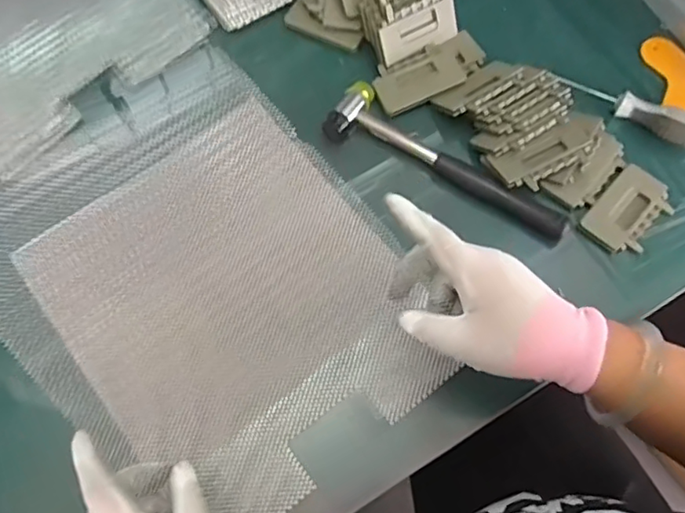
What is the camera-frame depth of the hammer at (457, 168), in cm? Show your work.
Edge pixels: (336, 105), (567, 221)
True span parallel to the image plane ≈ 24.3 cm
Span in pixels = √((567 − 336)² + (221 − 105)²) = 258 px
Focal length ≈ 580 px
Distance from the camera = focal length × true span / span in pixels = 580 × 24.3 / 258 = 54.6 cm
